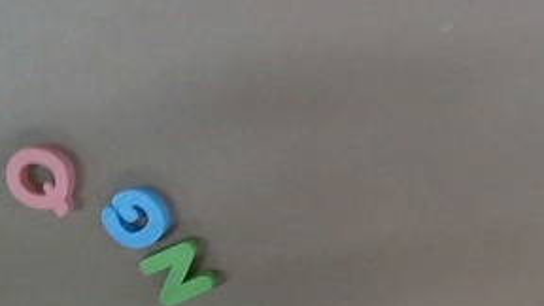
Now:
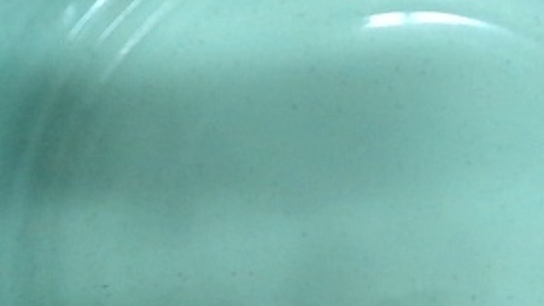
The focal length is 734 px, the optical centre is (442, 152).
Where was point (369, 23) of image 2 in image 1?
out of view
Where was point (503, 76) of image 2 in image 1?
out of view
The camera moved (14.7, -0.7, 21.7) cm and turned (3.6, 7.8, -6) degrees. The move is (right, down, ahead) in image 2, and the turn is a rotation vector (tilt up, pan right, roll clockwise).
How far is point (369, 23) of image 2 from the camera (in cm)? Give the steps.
Match in image 1: out of view, so can't triangulate
Depth: about 15.0 cm
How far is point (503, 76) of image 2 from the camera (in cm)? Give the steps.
Match in image 1: out of view, so can't triangulate
Depth: about 15.4 cm
